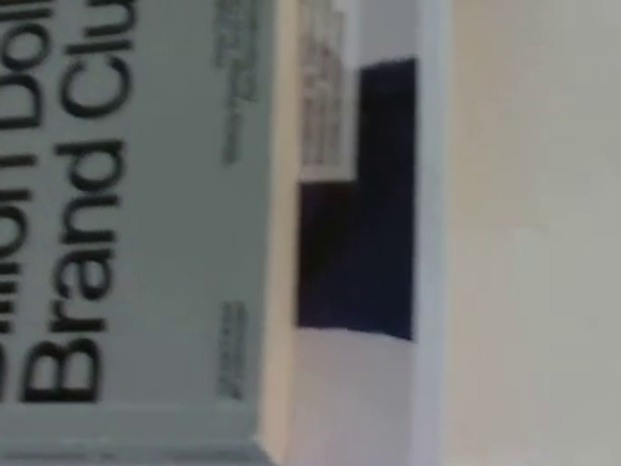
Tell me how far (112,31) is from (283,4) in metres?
0.052

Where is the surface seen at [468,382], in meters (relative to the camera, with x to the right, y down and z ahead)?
(0.047, 0.045, 0.329)

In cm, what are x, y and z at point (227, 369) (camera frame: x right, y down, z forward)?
(-2.1, 3.5, 27.8)

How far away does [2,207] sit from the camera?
0.313 meters

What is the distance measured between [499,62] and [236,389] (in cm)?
15.4

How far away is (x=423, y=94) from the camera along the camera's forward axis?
31.3 centimetres

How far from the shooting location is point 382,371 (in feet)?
0.947

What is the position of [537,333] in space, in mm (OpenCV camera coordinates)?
(68, 30, 328)

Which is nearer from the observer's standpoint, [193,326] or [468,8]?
[193,326]

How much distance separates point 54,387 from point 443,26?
150mm

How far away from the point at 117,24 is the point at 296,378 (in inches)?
4.71

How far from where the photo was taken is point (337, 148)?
315mm

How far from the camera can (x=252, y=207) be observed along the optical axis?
294 millimetres

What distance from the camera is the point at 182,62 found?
31.6cm

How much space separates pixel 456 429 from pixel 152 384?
0.316 ft

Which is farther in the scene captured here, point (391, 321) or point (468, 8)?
point (468, 8)

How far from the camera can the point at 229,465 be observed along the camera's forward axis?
0.289m

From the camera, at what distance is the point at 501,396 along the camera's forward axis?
32.4 centimetres

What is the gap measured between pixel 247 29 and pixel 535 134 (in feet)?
0.332

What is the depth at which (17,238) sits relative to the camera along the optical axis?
1.011 ft
